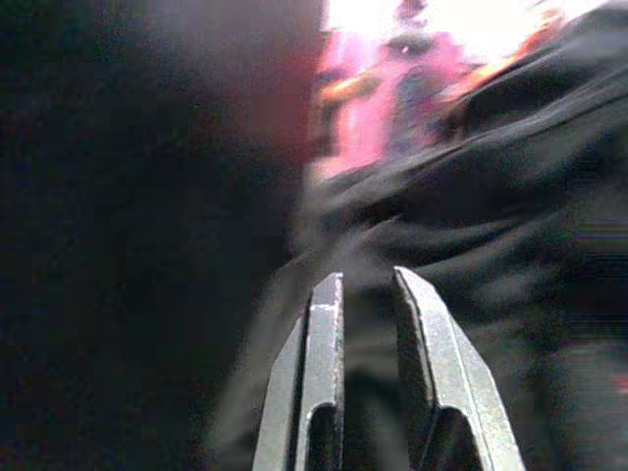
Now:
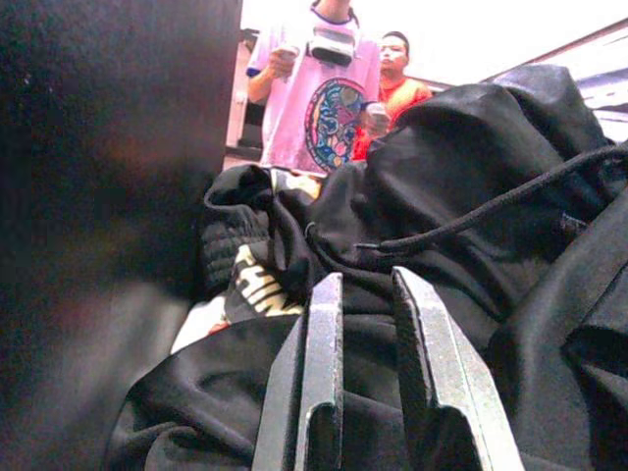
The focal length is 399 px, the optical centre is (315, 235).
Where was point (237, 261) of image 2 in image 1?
moved
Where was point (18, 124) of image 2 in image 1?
moved
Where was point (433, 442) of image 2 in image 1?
on the gripper
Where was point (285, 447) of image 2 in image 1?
on the gripper
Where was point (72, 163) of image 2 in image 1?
moved
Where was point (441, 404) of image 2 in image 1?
on the gripper
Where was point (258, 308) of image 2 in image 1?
hidden
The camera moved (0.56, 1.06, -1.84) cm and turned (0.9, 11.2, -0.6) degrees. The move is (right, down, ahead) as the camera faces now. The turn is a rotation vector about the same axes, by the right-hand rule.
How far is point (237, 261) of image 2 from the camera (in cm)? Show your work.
Match in image 1: it moved, so can't triangulate
Depth by eye ≈ 24.7 cm
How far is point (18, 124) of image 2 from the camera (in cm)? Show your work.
Match in image 1: it moved, so can't triangulate
Depth by eye ≈ 8.4 cm
